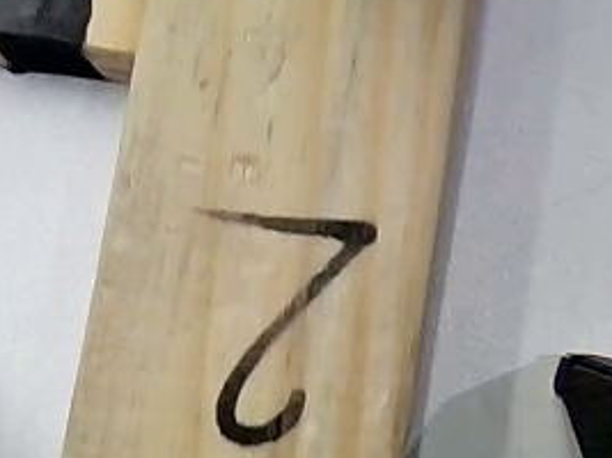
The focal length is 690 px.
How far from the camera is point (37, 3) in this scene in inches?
3.71

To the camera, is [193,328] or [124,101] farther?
[124,101]

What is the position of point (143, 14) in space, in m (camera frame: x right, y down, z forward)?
(-0.022, -0.028, 0.094)

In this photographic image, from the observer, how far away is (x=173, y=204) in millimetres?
87

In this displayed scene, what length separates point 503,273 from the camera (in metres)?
0.103

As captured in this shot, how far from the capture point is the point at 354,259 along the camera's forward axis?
3.38 inches

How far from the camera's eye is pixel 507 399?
10.0cm

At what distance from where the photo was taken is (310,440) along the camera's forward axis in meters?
0.081

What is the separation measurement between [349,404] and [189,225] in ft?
0.097

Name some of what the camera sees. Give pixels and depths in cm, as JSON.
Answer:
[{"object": "stool leg", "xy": [283, 282], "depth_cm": 8.5}]

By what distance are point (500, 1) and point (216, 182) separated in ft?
0.173

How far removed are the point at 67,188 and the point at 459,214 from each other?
58 millimetres

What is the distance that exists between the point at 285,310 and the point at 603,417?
3.8 centimetres

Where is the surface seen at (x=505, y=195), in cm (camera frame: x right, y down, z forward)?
(2.8, -0.4, 10.5)

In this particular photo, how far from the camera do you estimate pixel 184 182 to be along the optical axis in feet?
0.287

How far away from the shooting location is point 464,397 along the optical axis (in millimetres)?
99
